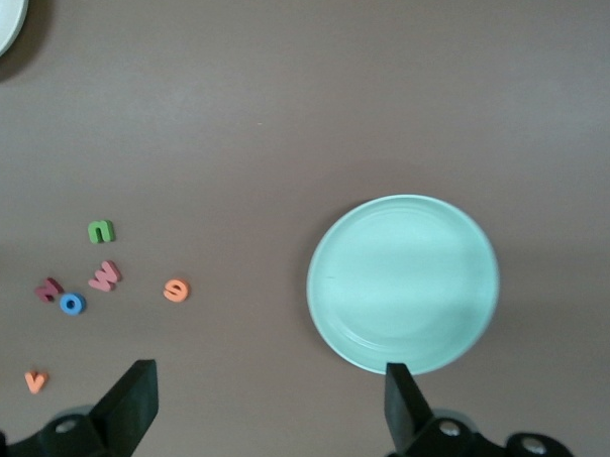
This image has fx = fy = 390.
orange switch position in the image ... No orange switch in view.
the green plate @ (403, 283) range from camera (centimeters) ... 43
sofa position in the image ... Not visible.
